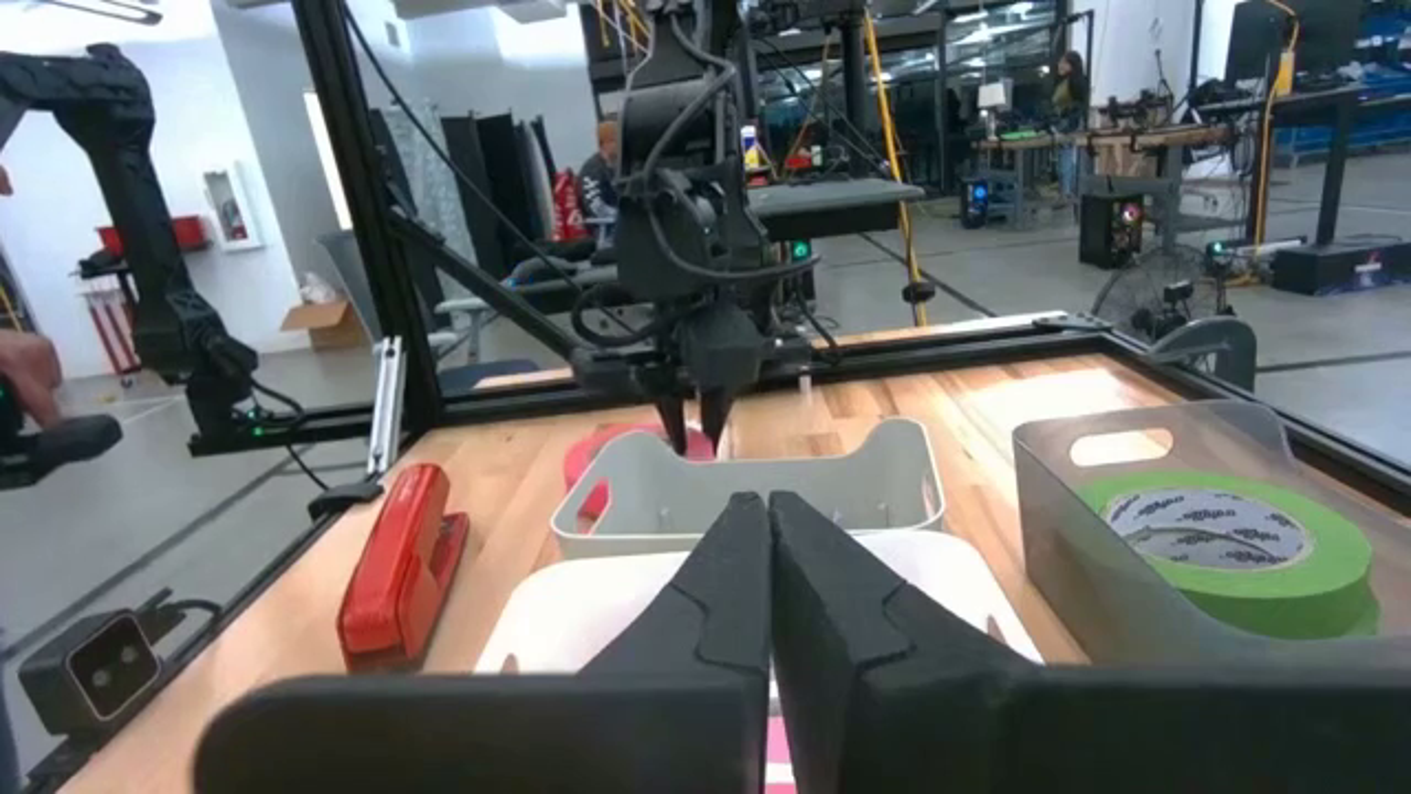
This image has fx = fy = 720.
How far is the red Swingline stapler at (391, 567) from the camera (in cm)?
43.5
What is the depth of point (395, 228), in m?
0.724
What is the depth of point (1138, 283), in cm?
263.1
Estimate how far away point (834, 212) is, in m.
1.207
